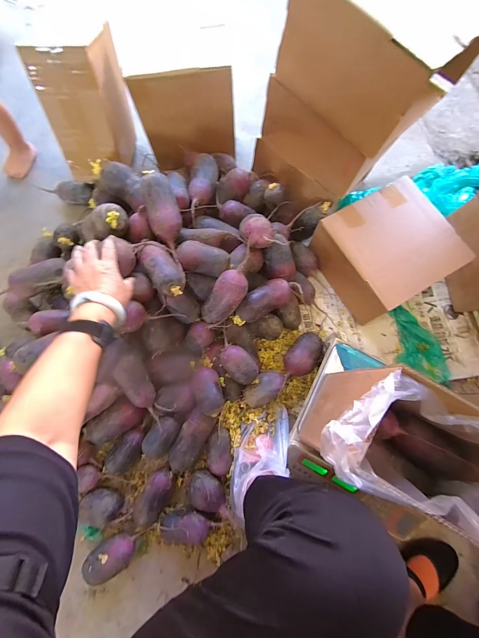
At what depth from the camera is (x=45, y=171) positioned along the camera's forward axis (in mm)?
786

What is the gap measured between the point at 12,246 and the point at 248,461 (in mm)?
839

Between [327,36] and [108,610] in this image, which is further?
[108,610]

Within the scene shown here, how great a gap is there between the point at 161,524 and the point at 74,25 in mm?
1533

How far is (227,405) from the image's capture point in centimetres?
62.7

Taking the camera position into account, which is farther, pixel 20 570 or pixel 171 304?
pixel 171 304

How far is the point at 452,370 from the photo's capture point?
0.68 metres

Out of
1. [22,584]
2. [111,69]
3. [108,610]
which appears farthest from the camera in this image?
[111,69]

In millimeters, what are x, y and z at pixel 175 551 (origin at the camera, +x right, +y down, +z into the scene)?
(-137, 499, 593)

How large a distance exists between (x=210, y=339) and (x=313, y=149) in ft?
1.56

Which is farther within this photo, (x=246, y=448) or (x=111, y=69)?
(x=111, y=69)

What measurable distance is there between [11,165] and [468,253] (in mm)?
1205

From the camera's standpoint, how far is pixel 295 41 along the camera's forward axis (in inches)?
17.91

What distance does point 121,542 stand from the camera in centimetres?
55.5

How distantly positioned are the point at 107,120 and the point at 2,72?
2.081ft

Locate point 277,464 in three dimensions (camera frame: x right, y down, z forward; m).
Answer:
(0.076, 0.288, 0.546)

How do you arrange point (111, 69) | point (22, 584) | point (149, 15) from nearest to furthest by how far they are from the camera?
point (22, 584) < point (111, 69) < point (149, 15)

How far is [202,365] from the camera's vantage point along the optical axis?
0.63 m

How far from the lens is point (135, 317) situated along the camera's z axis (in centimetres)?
55.3

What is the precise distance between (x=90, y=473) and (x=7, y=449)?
43.7 centimetres

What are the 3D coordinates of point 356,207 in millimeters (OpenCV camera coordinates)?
(271, -256, 636)

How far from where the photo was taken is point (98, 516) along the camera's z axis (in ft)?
1.80

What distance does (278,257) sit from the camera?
638 millimetres
